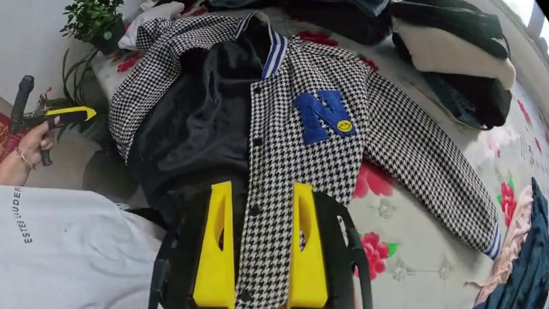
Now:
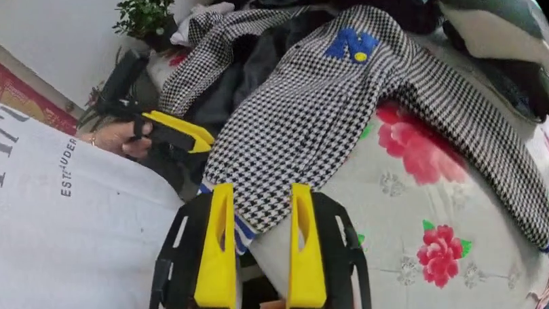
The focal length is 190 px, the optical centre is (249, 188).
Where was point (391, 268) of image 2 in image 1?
hidden
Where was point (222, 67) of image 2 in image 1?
[171, 80]
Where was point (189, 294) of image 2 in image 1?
on the gripper
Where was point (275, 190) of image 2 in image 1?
hidden
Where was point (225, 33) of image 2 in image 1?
[173, 45]
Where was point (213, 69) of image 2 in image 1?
[161, 82]
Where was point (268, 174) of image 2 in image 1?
hidden
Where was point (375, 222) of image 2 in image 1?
hidden
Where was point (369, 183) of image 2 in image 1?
hidden
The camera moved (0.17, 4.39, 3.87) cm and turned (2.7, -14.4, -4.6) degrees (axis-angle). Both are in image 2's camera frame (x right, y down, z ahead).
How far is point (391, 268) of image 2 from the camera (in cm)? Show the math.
Match in image 1: hidden, so can't triangulate
Depth ≈ 17.6 cm
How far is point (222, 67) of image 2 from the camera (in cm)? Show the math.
Match in image 1: (171, 80)
Lens distortion: too large to triangulate
Depth ≈ 45.0 cm
